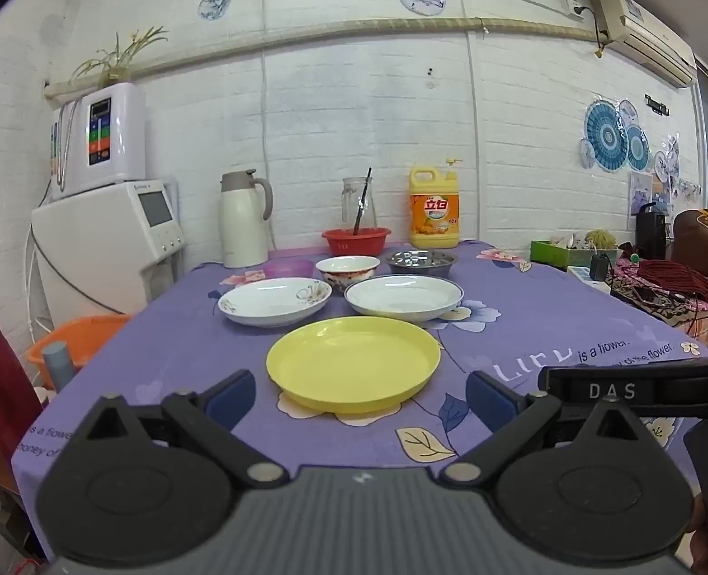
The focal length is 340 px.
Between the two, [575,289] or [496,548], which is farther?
[575,289]

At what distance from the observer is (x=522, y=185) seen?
3.374 ft

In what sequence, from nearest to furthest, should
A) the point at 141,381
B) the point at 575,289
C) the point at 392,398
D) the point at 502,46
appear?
the point at 392,398
the point at 141,381
the point at 575,289
the point at 502,46

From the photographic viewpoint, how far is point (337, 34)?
800 millimetres

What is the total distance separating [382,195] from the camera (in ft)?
3.24

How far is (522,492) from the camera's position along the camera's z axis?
0.05 m

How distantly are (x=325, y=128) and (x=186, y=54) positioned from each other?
51.3 cm

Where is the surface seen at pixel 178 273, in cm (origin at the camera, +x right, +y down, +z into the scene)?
(-55.3, -4.6, 96.0)

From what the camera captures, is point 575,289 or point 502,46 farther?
point 502,46

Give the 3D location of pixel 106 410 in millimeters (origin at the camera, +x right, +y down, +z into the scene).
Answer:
(-70, 34, 71)

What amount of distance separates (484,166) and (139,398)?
3.564 ft

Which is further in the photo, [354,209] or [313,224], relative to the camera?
[313,224]

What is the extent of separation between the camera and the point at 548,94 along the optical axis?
0.94 metres

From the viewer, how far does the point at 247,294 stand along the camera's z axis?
1.796 ft

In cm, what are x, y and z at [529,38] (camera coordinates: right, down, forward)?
(63.7, -92.8, 86.3)

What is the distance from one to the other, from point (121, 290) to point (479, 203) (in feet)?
3.58

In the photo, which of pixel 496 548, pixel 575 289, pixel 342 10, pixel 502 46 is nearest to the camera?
pixel 496 548

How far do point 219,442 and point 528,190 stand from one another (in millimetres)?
1222

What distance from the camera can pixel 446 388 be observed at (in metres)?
0.30

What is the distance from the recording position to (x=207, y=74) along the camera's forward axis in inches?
31.62

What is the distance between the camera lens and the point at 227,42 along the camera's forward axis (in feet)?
2.49

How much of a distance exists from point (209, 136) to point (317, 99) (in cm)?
33.9

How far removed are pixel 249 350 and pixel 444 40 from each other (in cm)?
108.3
